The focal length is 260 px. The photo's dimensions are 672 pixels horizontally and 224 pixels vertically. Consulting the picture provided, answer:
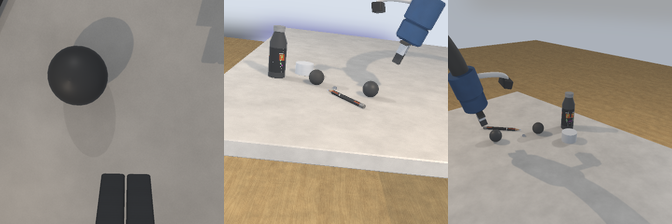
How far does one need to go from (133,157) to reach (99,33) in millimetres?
98

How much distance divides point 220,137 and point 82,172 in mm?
113

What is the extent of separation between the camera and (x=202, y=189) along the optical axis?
208mm

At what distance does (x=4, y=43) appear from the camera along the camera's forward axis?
7.92 inches

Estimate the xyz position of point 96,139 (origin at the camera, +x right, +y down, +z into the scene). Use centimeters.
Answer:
(-1.2, 2.2, 21.0)

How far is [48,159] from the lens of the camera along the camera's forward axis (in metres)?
0.22

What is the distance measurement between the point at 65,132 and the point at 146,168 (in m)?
0.07

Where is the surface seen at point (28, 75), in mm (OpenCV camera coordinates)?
(-63, -28, 205)

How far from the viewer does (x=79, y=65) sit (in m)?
0.16

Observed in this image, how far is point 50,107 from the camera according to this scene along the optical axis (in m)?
0.21

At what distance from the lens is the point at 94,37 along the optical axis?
0.19 m

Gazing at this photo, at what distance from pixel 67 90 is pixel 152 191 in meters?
0.11

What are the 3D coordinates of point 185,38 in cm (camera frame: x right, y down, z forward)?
(5.2, -5.2, 18.3)

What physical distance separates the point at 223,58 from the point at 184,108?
45 mm

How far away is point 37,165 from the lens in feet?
0.73

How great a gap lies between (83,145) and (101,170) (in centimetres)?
2.6

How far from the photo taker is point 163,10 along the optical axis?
180 mm

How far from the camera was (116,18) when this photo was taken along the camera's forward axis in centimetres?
18.6
